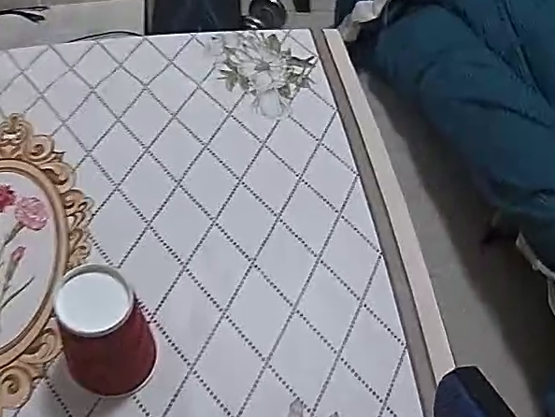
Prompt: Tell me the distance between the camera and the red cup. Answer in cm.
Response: About 44.3 cm.

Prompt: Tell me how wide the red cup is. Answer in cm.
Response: About 7.4 cm.

